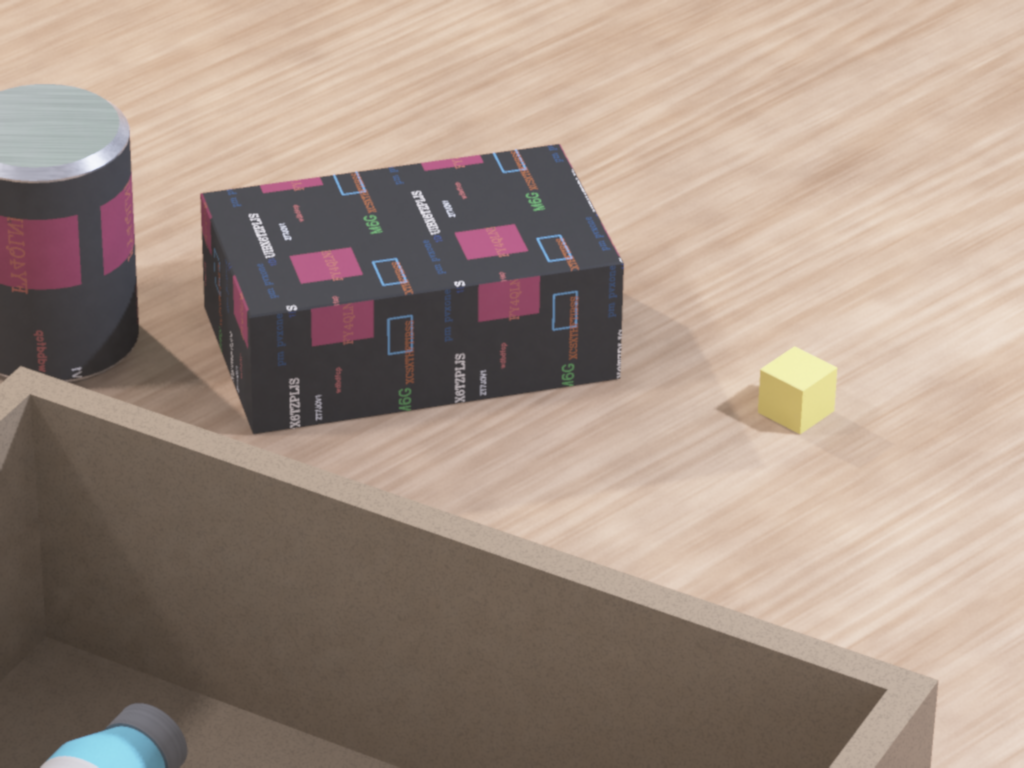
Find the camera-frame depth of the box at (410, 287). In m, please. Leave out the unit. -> 1.75
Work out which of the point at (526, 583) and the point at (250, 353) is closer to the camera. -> point at (526, 583)
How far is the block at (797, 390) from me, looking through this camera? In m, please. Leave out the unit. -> 1.76
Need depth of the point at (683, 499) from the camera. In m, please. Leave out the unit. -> 1.73
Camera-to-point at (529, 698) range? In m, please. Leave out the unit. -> 1.53
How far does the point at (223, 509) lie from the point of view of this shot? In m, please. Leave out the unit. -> 1.56
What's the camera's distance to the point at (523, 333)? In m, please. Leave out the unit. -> 1.77
